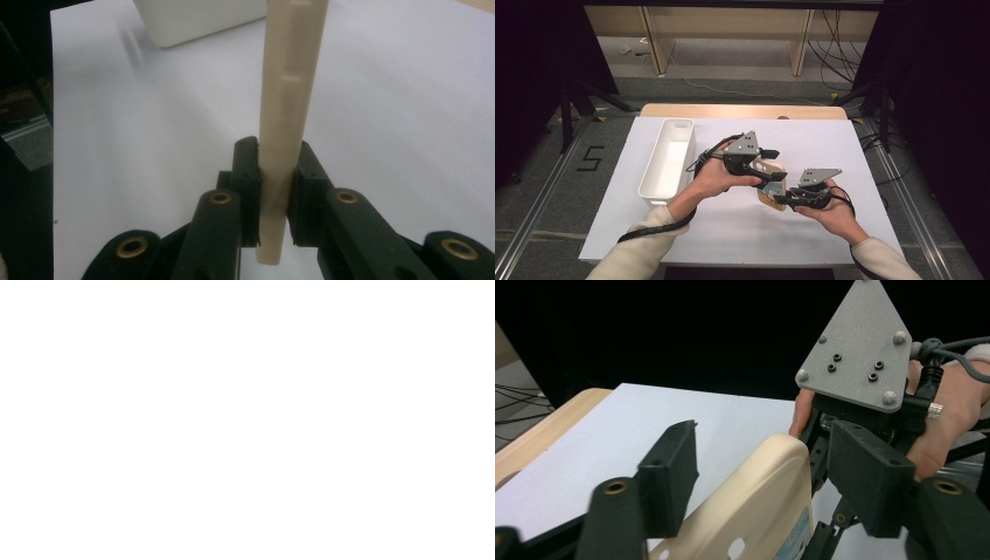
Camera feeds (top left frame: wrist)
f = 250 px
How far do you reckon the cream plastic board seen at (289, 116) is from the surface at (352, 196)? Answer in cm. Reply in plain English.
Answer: Measured point to point, the cream plastic board seen at (289, 116) and the surface at (352, 196) are 2.8 cm apart.
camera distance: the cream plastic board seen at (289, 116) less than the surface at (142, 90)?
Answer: yep
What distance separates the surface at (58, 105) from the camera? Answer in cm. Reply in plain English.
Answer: The camera depth at the surface at (58, 105) is 27.0 cm.
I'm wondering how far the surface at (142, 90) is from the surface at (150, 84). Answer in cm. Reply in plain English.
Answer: Taking depth into account, the surface at (150, 84) and the surface at (142, 90) are 1.1 cm apart.
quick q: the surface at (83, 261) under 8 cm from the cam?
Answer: nope
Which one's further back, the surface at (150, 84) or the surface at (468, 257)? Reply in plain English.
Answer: Of the two, the surface at (150, 84) and the surface at (468, 257), the farther is the surface at (150, 84).
